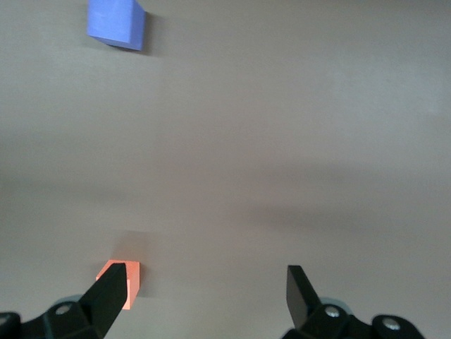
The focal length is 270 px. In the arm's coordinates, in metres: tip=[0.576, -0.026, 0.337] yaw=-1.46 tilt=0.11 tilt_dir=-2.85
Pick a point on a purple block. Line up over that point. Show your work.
Purple block: pixel (114, 22)
Where the gripper would land: (215, 162)
Offset right in the picture ≈ -0.138 m
Offset up in the picture ≈ 0.218 m
Picture right, in the arm's axes = (cos(yaw), sin(yaw)) = (cos(-1.46), sin(-1.46)) = (0.111, -0.994)
Picture up, in the arm's axes = (-sin(yaw), cos(yaw)) = (0.994, 0.111)
Move = offset right × picture right + offset up × picture up = -0.138 × (0.111, -0.994) + 0.218 × (0.994, 0.111) = (0.201, 0.161) m
Target = tip + move = (0.576, -0.026) + (0.201, 0.161) = (0.777, 0.135) m
Length of the move = √(0.201² + 0.161²) = 0.258 m
Lined up to begin with (within 0.02 m)? 0.258 ≥ 0.02, so no
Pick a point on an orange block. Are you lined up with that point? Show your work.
Orange block: pixel (133, 284)
Where the gripper would land: (215, 162)
Offset right in the picture ≈ -0.160 m
Offset up in the picture ≈ -0.225 m
Picture right, in the arm's axes = (cos(yaw), sin(yaw)) = (cos(-1.46), sin(-1.46)) = (0.111, -0.994)
Picture up, in the arm's axes = (-sin(yaw), cos(yaw)) = (0.994, 0.111)
Move = offset right × picture right + offset up × picture up = -0.160 × (0.111, -0.994) + (-0.225) × (0.994, 0.111) = (-0.241, 0.134) m
Target = tip + move = (0.576, -0.026) + (-0.241, 0.134) = (0.335, 0.108) m
Length of the move = √((-0.241)² + 0.134²) = 0.276 m
Lined up (within 0.02 m)? 0.276 ≥ 0.02, so no
